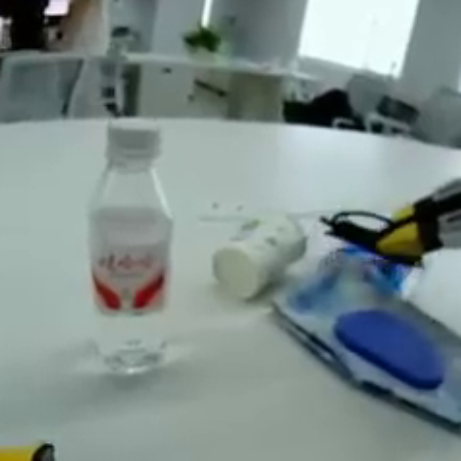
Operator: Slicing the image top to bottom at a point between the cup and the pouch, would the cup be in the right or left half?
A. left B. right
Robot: A. left
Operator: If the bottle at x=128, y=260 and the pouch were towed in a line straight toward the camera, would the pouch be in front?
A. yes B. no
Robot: B. no
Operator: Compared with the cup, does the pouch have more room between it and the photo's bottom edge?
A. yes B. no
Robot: B. no
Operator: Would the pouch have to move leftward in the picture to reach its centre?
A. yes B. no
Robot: A. yes
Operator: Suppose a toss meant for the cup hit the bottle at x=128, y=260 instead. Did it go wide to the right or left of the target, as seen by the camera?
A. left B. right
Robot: A. left
